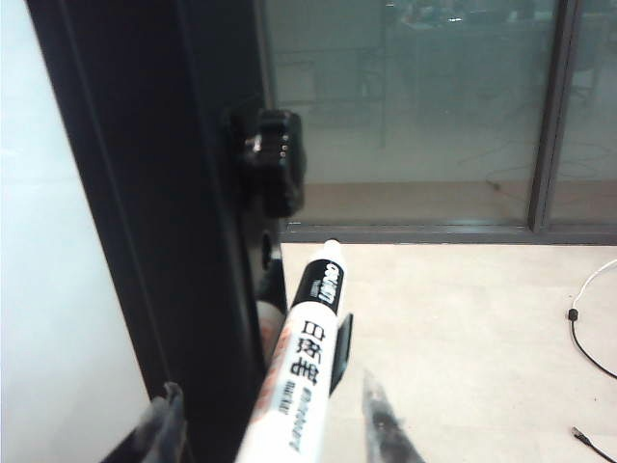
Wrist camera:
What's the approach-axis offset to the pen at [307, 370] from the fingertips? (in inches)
0.2 in

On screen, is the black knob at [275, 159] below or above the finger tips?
above

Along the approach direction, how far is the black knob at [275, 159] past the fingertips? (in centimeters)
1.7 cm

